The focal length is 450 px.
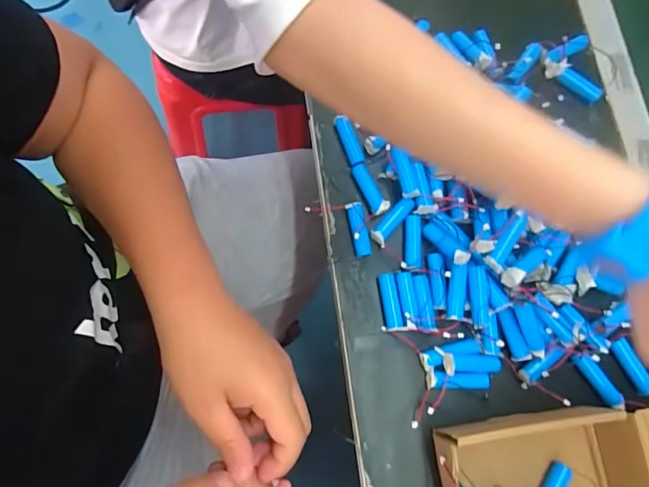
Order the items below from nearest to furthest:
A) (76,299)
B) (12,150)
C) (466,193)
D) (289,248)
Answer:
(12,150), (76,299), (466,193), (289,248)

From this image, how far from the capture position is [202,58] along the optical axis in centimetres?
65.7

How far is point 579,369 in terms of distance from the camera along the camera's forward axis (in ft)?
1.277

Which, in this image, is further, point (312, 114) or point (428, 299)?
point (312, 114)

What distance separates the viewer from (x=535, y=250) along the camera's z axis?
1.346 feet

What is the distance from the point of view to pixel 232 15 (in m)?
0.570

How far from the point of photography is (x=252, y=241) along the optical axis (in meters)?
0.545

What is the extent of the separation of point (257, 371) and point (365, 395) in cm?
13.4

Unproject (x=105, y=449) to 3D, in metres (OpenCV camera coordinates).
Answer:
(-0.175, 0.164, 0.350)

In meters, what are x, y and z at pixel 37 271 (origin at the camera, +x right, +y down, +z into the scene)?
(-0.203, 0.020, 0.307)

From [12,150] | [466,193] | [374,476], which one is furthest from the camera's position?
[466,193]

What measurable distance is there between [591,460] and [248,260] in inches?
15.44

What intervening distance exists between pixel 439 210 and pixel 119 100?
29.0 centimetres

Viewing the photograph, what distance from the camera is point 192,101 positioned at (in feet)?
2.768

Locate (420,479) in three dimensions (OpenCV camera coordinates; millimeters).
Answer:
(81, 202, 392)

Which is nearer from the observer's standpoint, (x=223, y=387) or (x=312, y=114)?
(x=223, y=387)

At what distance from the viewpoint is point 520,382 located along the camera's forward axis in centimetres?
40.4

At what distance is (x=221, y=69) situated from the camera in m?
0.670

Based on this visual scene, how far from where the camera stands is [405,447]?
0.387m

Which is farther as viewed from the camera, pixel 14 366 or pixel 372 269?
pixel 372 269

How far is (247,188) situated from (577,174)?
0.393 metres

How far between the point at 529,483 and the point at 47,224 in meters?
0.426

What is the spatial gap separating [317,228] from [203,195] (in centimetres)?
15.2
